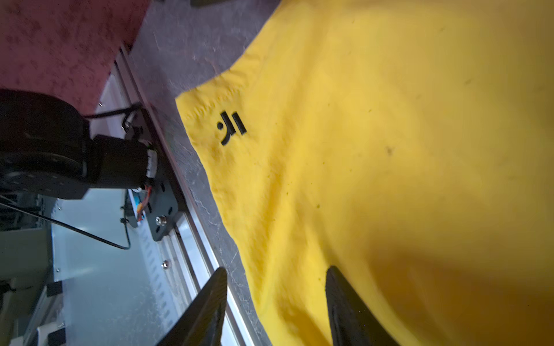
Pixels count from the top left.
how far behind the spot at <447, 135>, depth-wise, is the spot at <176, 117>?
0.162 m
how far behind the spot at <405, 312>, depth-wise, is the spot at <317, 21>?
0.044 m
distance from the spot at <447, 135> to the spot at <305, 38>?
0.117 m
